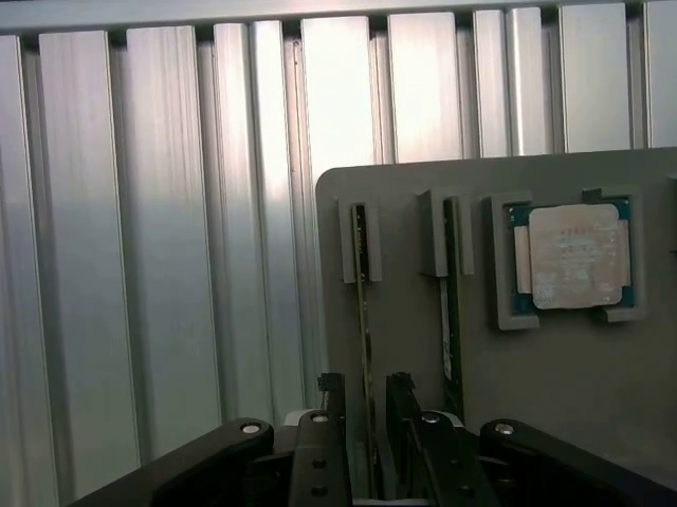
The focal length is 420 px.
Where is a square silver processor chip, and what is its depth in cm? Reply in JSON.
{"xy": [572, 258], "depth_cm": 17.3}
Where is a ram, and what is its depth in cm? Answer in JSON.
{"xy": [365, 316], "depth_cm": 17.8}
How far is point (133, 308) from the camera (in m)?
0.193
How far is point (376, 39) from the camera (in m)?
0.195
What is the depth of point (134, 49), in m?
0.190
